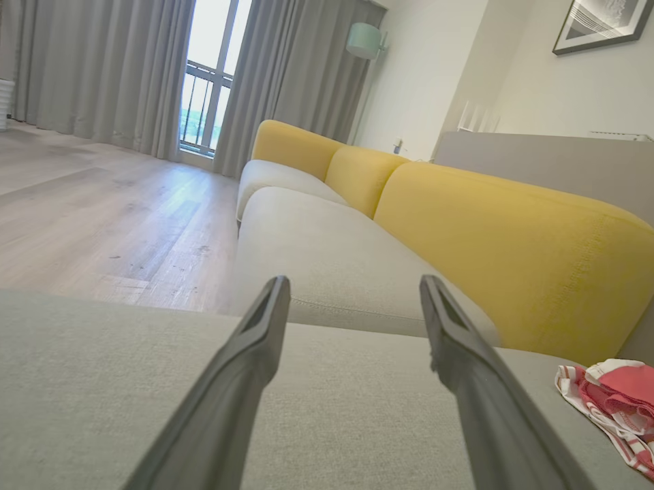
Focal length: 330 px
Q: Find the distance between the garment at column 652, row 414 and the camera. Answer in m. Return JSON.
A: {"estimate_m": 0.31}
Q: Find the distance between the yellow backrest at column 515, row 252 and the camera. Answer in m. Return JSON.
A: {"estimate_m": 0.79}
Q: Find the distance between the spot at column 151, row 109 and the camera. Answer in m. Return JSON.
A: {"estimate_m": 3.21}
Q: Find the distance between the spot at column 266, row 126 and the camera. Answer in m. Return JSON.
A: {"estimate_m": 2.72}
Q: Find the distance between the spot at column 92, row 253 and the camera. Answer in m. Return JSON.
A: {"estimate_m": 1.20}
